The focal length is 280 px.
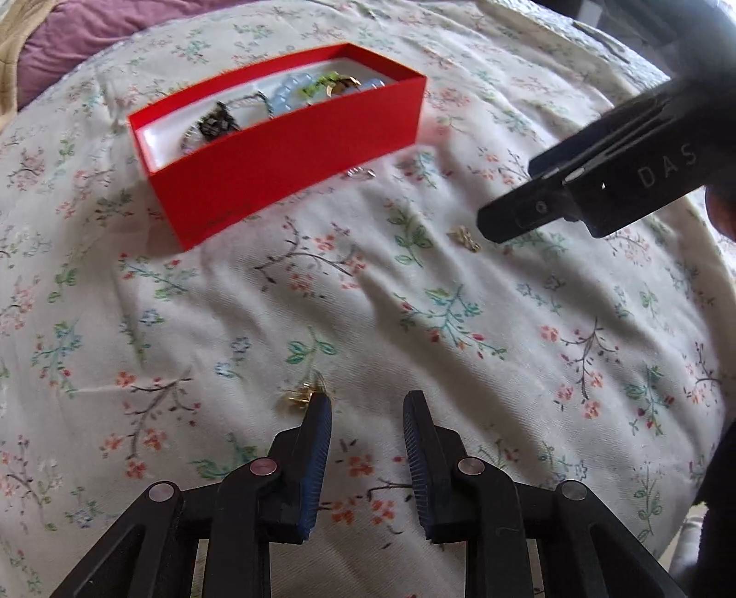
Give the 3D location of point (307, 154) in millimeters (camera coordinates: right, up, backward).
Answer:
(-35, 89, -178)

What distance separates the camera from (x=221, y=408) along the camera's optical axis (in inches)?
5.10

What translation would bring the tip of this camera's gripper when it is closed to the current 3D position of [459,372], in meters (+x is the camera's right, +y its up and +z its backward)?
(0.040, 0.007, -0.012)

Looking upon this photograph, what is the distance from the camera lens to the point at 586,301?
16.5cm

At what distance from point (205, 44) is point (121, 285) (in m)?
0.327

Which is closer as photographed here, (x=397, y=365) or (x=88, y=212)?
(x=397, y=365)

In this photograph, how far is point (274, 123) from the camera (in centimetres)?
14.8

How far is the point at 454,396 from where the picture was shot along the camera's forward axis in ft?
0.453

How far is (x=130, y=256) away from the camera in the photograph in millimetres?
160

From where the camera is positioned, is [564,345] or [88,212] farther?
[88,212]

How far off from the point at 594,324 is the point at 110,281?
27.4cm

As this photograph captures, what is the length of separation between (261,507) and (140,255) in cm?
16.5

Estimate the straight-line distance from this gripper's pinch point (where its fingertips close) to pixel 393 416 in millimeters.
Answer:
15

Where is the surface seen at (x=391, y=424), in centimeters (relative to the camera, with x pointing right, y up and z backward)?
(0.9, -4.8, -13.3)

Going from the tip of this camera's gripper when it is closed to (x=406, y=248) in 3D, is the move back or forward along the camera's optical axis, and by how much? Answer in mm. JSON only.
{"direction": "forward", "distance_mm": 49}

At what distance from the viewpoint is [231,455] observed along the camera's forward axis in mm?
119

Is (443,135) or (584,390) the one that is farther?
(443,135)

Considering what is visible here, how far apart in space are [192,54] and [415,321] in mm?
388

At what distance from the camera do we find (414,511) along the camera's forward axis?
0.114 metres

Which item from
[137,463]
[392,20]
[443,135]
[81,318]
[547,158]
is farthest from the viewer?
[392,20]

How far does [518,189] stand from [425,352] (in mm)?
81

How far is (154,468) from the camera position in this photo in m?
0.112

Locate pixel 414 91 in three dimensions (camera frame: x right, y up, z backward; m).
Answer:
(0.030, 0.142, -0.186)

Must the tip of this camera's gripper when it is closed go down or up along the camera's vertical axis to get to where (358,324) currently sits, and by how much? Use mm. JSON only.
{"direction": "up", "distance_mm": 28}

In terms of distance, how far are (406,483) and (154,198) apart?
0.229m

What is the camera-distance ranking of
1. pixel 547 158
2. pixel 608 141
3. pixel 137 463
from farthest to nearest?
1. pixel 547 158
2. pixel 137 463
3. pixel 608 141

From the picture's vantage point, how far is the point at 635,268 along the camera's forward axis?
176mm
